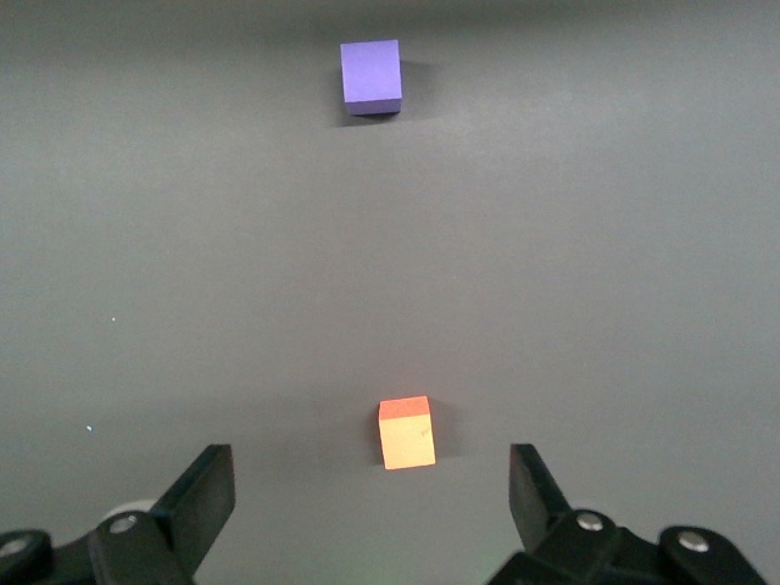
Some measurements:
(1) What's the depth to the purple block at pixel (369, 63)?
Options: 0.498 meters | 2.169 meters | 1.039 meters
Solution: 0.498 meters
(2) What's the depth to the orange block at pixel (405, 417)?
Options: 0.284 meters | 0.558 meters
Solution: 0.558 meters
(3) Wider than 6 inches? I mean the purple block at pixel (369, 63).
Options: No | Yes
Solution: No
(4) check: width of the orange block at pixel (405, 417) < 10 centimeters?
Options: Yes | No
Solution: Yes
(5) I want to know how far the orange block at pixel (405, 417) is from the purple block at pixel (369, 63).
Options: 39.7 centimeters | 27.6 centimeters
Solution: 39.7 centimeters
